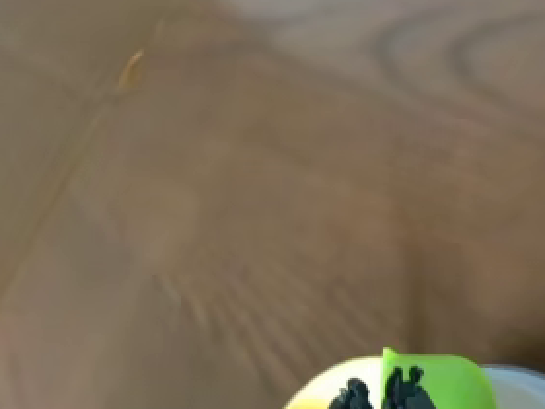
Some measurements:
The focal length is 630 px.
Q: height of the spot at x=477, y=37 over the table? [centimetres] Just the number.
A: 0.0
